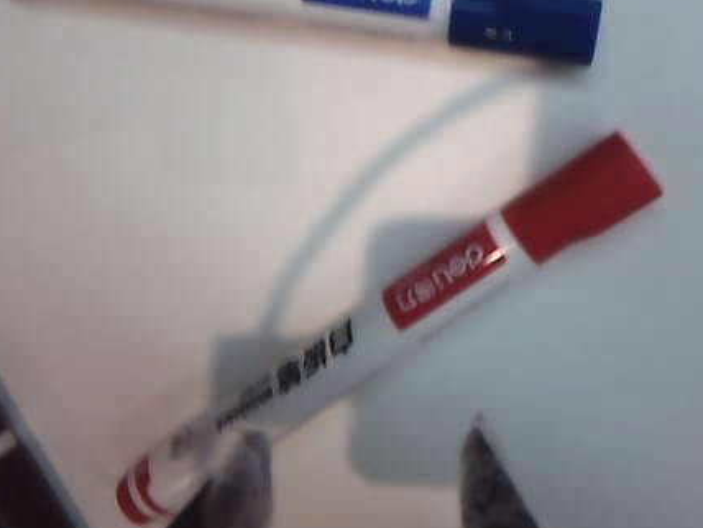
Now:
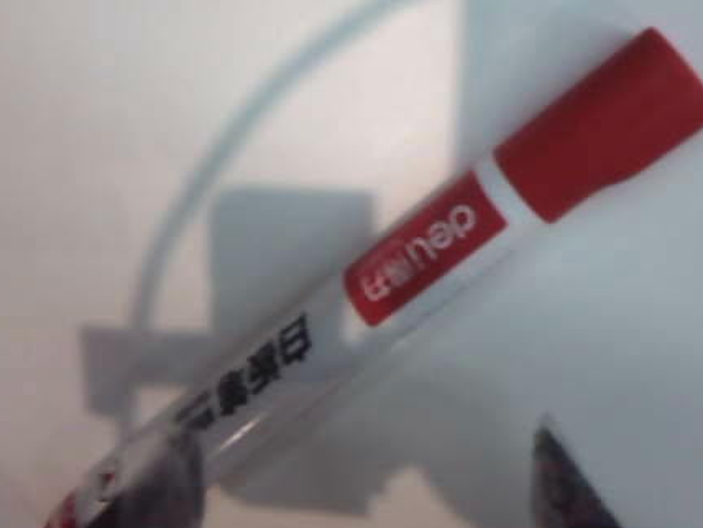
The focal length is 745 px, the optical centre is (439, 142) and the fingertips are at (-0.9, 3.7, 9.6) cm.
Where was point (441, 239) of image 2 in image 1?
[457, 269]
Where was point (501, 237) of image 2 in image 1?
[501, 271]
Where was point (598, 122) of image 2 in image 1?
[576, 193]
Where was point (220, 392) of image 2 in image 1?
[280, 376]
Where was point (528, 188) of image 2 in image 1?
[524, 237]
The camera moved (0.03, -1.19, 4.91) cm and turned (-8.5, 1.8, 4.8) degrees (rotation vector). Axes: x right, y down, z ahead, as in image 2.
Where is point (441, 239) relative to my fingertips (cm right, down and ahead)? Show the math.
In image 1: (457, 269)
Lens distortion: small
Corrected for the turn = (457, 269) rotated by (8.5, -1.8, -4.8) degrees = (439, 156)
Disparity in y = 156 − 239 = -83 px
Pixels from centre = 156 − 142 = 14 px
Depth = (focal length × move down − pixels from centre × move ahead) ÷ disparity = (745 × (-1.19) − 14 × 4.91) ÷ (-83) = (-886.55 − 68.74) ÷ (-83) = -955.29 ÷ (-83) = 11.5 cm
Right of the camera = (x − centre x) × depth ÷ focal length = (441 − 439) × 11.5 ÷ 745 = 0.0 cm
Down from the camera = (y − centre y) × depth ÷ focal length = (239 − 142) × 11.5 ÷ 745 = 1.5 cm
Offset = (right, down, depth) − fingertips = (0.0, 1.5, 11.5) − (-0.9, 3.7, 9.6) = (0.9, -2.2, 1.9) cm
Between the fingers? no
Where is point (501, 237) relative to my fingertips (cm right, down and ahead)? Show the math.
In image 1: (501, 271)
Lens distortion: small
Corrected for the turn = (501, 271) rotated by (8.5, -1.8, -4.8) degrees = (483, 155)
Disparity in y = 155 − 237 = -82 px
Pixels from centre = 155 − 142 = 13 px
Depth = (focal length × move down − pixels from centre × move ahead) ÷ disparity = (745 × (-1.19) − 13 × 4.91) ÷ (-82) = (-886.55 − 63.83) ÷ (-82) = -950.38 ÷ (-82) = 11.6 cm
Right of the camera = (x − centre x) × depth ÷ focal length = (501 − 439) × 11.6 ÷ 745 = 1.0 cm
Down from the camera = (y − centre y) × depth ÷ focal length = (237 − 142) × 11.6 ÷ 745 = 1.5 cm
Offset = (right, down, depth) − fingertips = (1.0, 1.5, 11.6) − (-0.9, 3.7, 9.6) = (1.9, -2.2, 2.0) cm
Between the fingers? no
